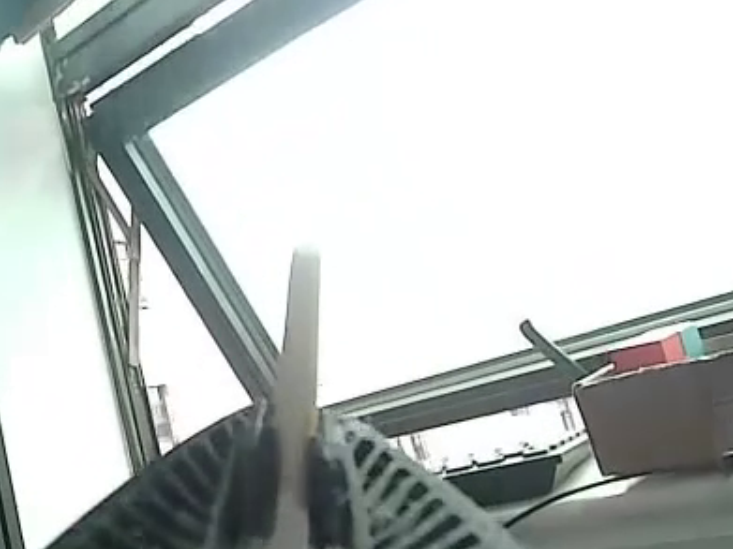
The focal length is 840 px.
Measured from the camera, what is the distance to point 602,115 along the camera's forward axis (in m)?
0.740

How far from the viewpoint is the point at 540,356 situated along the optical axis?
861 mm

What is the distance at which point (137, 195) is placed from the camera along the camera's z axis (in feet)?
2.994

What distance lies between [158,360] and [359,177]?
29.2cm

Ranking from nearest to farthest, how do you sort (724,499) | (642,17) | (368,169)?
(724,499) → (642,17) → (368,169)

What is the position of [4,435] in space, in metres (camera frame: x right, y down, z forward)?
(-0.323, 0.144, 0.749)

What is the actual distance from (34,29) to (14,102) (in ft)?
0.283

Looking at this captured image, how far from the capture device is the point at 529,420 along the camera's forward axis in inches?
34.32

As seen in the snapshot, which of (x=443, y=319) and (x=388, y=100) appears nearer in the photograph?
(x=388, y=100)

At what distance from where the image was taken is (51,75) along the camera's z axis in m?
0.894

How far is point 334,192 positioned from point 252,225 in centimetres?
11.7

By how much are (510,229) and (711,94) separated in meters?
0.214

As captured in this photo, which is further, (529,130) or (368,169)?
(368,169)

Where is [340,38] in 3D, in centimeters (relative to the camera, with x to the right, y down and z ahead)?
(-2.5, -22.4, 79.8)

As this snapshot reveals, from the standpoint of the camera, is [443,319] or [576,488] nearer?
[576,488]

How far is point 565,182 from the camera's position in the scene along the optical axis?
781mm

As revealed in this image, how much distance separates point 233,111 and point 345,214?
0.524ft

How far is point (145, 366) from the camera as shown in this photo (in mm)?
875

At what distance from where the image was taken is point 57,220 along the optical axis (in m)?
0.851

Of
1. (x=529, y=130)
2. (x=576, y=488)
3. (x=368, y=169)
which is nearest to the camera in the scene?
(x=576, y=488)

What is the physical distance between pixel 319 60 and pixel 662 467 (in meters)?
0.535

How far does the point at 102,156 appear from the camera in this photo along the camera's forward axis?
91.2 cm

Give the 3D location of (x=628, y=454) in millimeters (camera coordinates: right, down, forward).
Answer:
(130, 89, 425)
